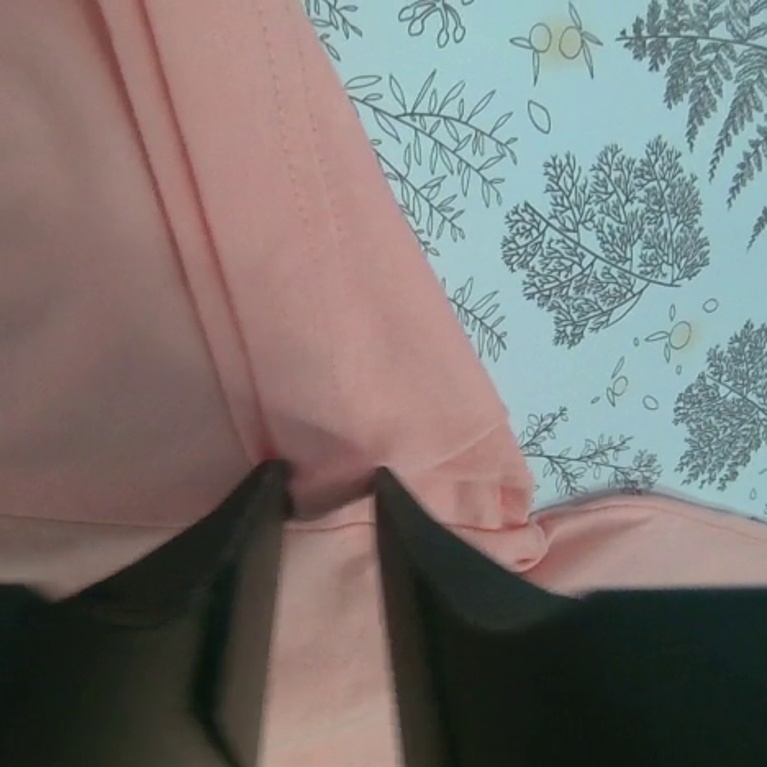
To grasp the salmon t-shirt at (66, 248), the jaws have to slide left.
